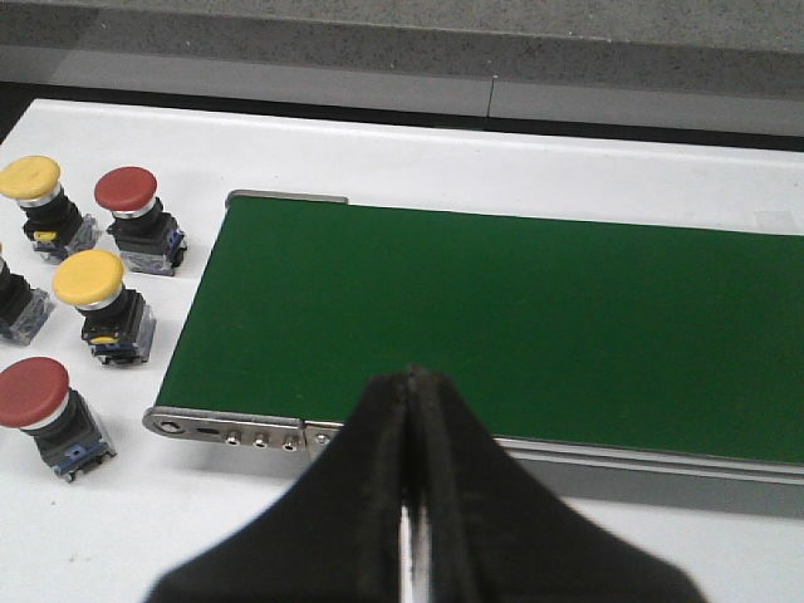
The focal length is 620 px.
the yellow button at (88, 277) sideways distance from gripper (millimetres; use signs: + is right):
-173
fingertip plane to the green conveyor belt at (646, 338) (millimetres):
206
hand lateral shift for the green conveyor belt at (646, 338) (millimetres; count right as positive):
135
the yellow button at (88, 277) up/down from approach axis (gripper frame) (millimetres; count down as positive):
51
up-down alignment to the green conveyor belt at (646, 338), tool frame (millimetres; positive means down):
79
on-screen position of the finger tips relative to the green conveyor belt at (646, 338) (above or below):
below
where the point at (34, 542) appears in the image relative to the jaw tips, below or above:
below
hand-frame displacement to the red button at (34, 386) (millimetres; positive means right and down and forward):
(-180, 88, 176)
